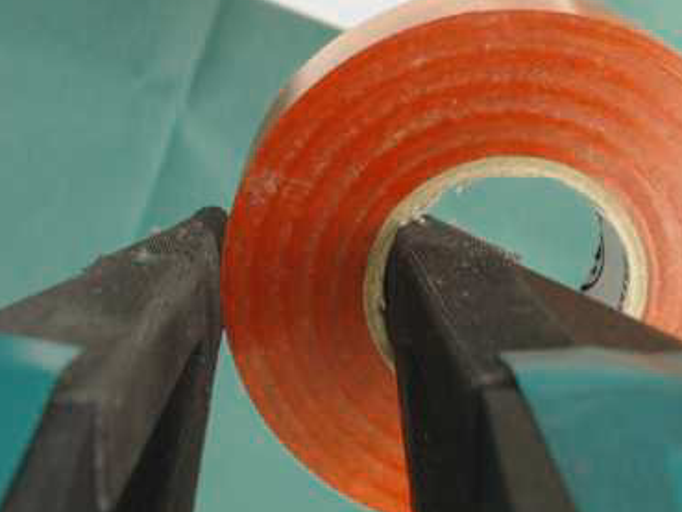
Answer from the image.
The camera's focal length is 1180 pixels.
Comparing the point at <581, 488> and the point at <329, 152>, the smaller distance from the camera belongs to the point at <581, 488>.
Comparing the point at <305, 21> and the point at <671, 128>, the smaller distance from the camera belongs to the point at <671, 128>.
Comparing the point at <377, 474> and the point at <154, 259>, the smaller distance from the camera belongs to the point at <154, 259>.
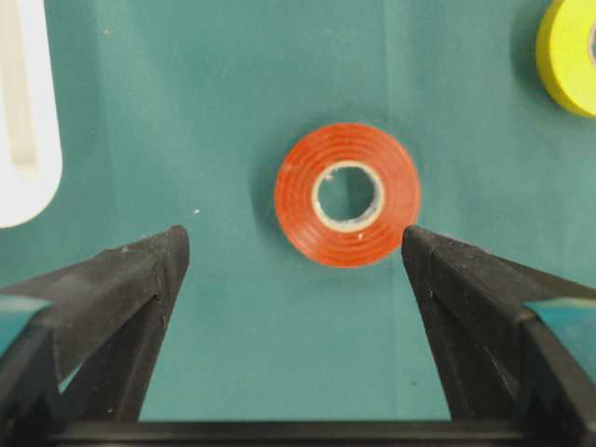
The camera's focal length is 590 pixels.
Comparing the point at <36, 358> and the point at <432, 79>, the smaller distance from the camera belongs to the point at <36, 358>.
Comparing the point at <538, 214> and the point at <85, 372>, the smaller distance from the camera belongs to the point at <85, 372>.
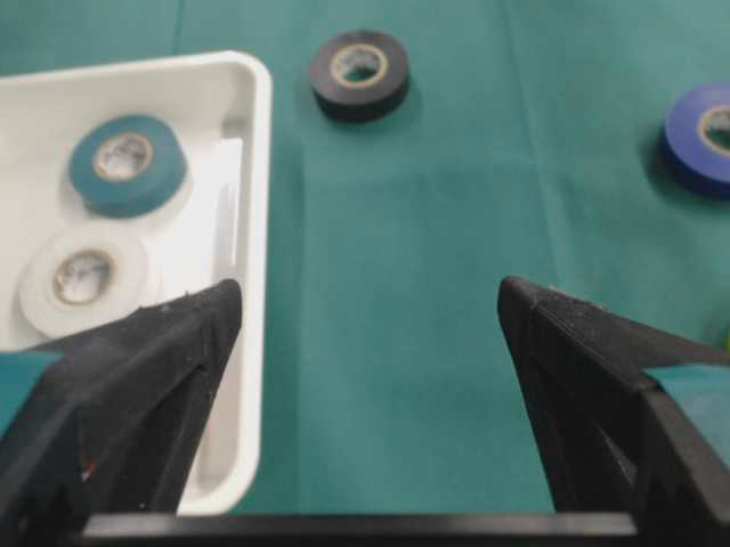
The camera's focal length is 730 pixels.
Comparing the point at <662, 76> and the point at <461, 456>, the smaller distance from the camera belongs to the point at <461, 456>.
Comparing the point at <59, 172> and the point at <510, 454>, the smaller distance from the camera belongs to the point at <510, 454>.
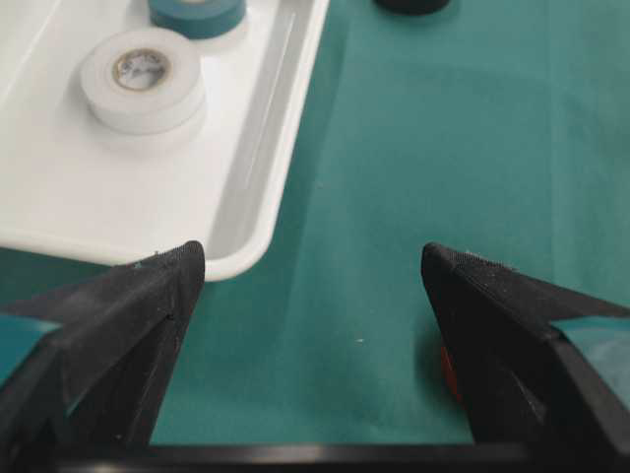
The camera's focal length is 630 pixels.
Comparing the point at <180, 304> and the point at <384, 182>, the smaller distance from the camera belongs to the point at <180, 304>.
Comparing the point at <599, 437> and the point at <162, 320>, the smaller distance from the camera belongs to the point at <599, 437>.
